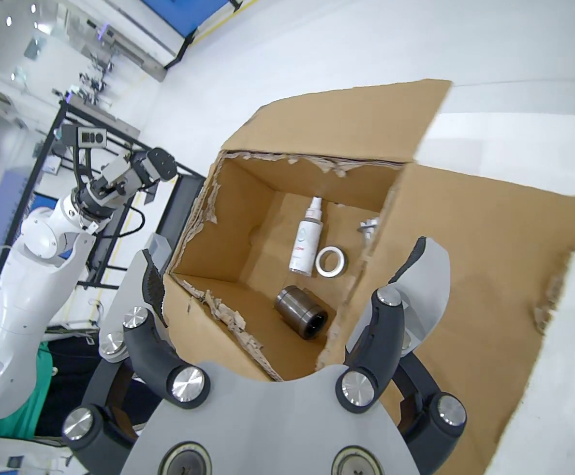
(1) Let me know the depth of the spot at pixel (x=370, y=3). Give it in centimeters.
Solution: 138.0 centimeters
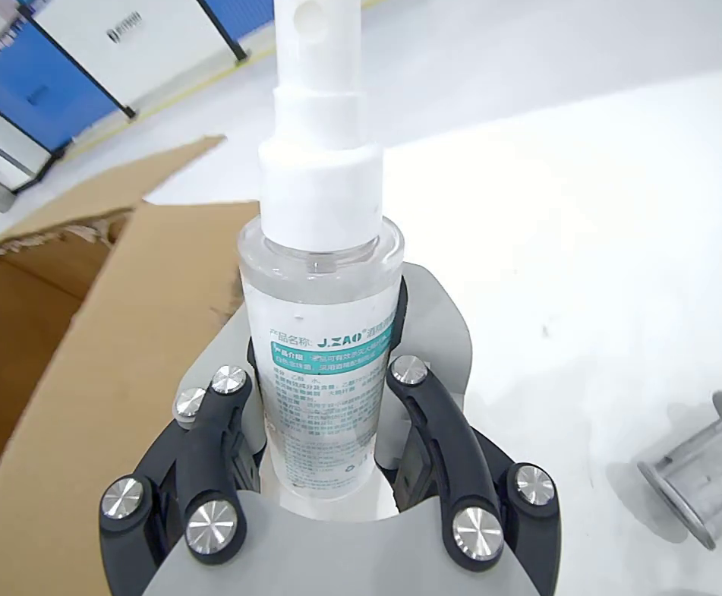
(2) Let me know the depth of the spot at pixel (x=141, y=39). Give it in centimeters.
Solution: 272.6 centimeters
